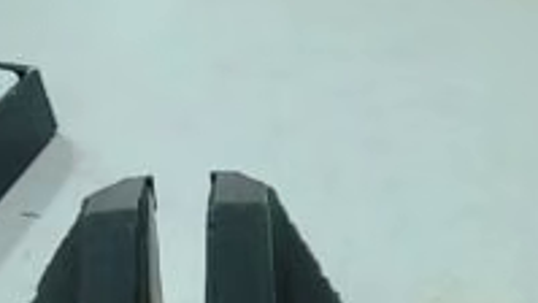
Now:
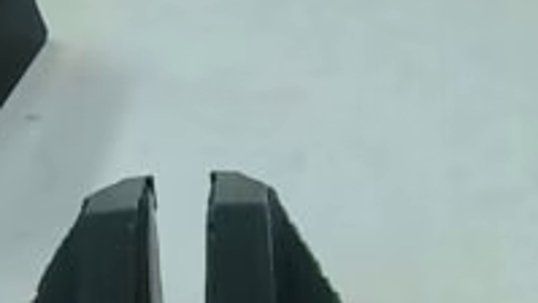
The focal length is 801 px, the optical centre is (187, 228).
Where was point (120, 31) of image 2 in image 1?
[127, 133]
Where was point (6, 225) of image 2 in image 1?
out of view
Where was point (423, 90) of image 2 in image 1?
[411, 240]
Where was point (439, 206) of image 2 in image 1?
out of view
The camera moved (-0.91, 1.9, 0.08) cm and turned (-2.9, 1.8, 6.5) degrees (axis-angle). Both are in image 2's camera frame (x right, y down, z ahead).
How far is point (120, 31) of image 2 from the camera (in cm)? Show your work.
Same point in image 1: (127, 133)
Lens distortion: small
Without the rotation = (127, 133) rotated by (2.9, -1.8, -6.5) degrees = (88, 100)
Parallax in y = 100 - 31 = 69 px
Pixels from centre = 100 - 228 = -128 px
Depth = (focal length · move down - pixels from centre · move ahead) / parallax = (801 · 1.9 - (-128) · 0.08) / 69 = (1521.9 - (-10.24)) / 69 = 1532.14 / 69 = 22.2 cm
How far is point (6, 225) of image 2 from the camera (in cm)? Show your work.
Same point in image 1: out of view, so can't triangulate
Estimated depth ≈ 17.9 cm
